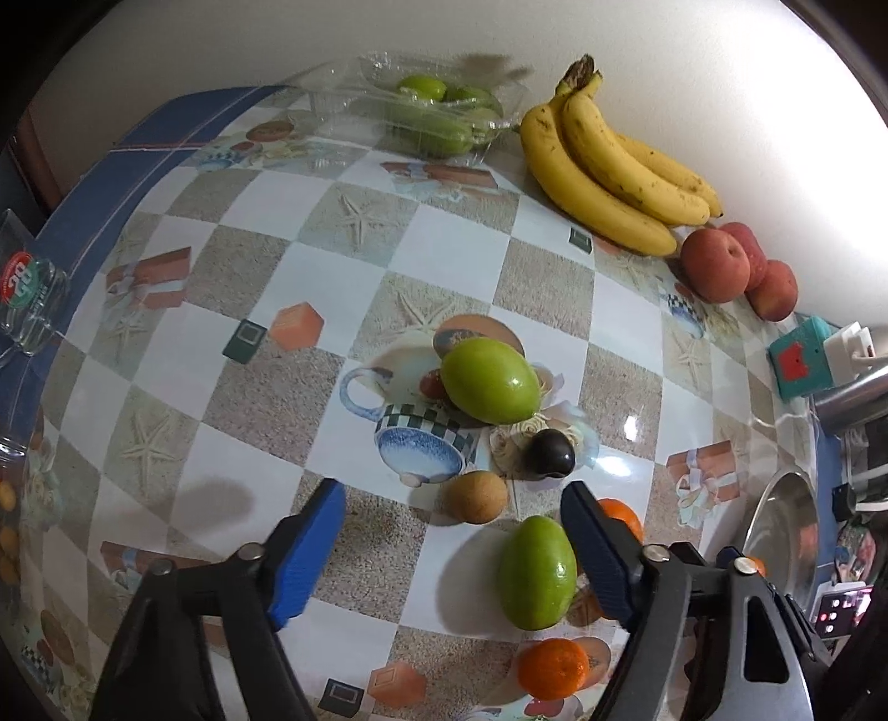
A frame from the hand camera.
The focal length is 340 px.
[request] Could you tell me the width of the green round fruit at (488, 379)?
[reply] Approx. 4.8 centimetres.
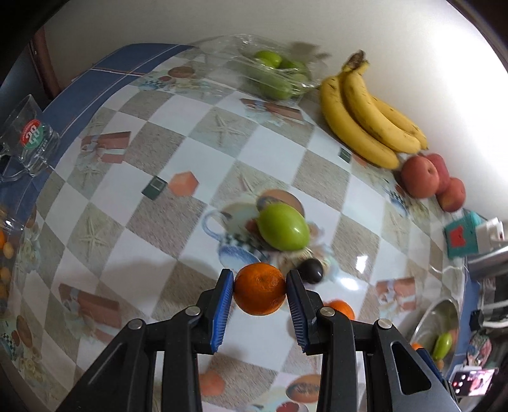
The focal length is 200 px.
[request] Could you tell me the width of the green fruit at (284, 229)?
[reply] Approx. 5.0 centimetres.
